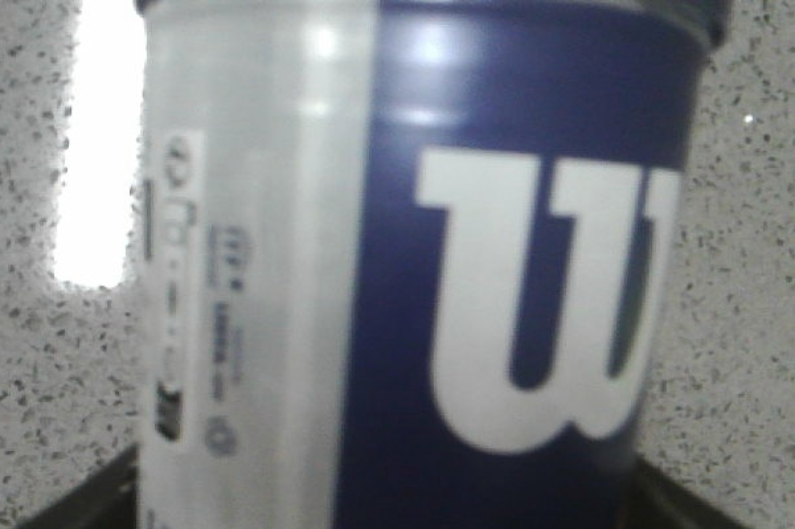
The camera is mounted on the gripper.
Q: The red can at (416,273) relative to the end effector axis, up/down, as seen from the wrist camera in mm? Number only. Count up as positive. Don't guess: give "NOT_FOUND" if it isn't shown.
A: NOT_FOUND
